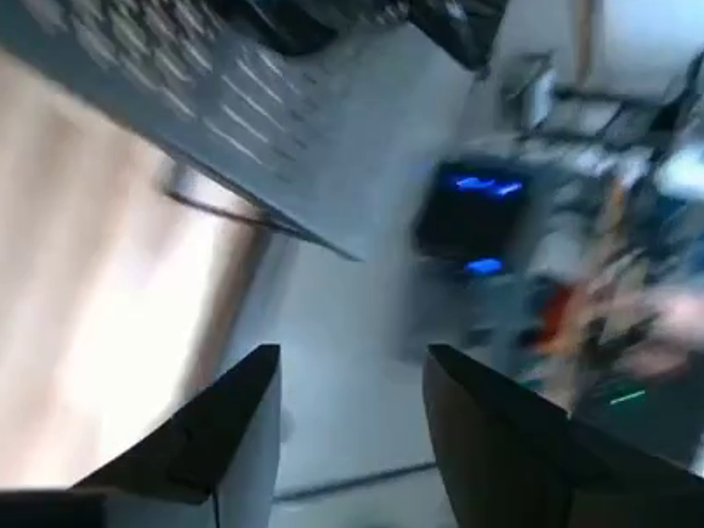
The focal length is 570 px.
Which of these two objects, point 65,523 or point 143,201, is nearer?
point 65,523

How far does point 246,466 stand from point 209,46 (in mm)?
142

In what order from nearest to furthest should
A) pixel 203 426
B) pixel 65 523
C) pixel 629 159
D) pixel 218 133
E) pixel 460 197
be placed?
pixel 65 523
pixel 203 426
pixel 218 133
pixel 460 197
pixel 629 159

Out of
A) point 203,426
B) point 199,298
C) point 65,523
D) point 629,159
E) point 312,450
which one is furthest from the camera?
point 629,159

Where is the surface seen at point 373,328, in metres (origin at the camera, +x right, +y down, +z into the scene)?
(0.088, 0.272, 2.401)

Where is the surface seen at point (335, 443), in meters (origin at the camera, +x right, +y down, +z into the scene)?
(-0.071, 0.734, 2.303)

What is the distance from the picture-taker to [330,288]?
2115 mm

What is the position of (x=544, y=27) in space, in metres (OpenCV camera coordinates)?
(1.197, -1.483, 3.647)

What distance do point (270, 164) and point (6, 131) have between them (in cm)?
14.0

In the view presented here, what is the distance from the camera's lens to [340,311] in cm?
219.4

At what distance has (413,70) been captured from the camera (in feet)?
0.954

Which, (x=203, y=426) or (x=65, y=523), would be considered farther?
(x=203, y=426)

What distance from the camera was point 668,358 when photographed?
2761 millimetres

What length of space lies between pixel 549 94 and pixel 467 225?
1.292m

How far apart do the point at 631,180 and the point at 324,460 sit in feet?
7.460

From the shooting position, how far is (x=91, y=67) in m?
0.140

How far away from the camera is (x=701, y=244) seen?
3.042 metres

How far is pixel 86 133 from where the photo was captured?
0.290m

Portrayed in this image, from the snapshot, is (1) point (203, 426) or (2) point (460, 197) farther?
(2) point (460, 197)

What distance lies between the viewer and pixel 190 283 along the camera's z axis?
1.271 ft

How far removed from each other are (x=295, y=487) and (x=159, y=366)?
1969 millimetres

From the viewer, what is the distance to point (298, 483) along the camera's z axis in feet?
7.207

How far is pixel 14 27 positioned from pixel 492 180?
9.661ft
